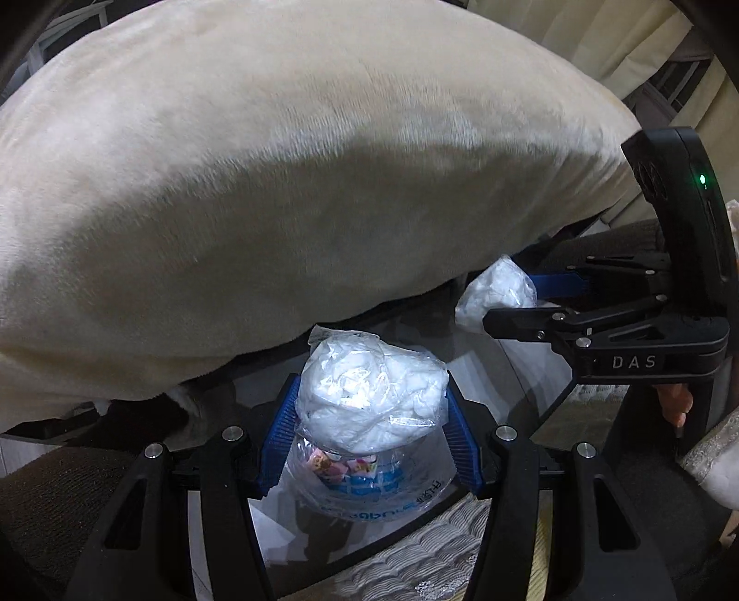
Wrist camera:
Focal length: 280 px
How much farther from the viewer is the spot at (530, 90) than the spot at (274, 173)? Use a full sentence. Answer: Depth-wise, the spot at (530, 90) exceeds the spot at (274, 173) by 6 cm.
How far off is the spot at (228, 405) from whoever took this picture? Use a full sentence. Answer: From where the picture was taken, the spot at (228, 405) is about 38 cm away.
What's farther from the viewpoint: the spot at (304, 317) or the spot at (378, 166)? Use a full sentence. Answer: In terms of distance to the camera, between the spot at (304, 317) and the spot at (378, 166) the larger belongs to the spot at (304, 317).
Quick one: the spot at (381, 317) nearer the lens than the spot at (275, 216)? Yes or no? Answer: no
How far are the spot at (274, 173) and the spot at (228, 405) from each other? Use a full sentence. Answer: The spot at (228, 405) lies at a distance from the spot at (274, 173) of about 41 cm.
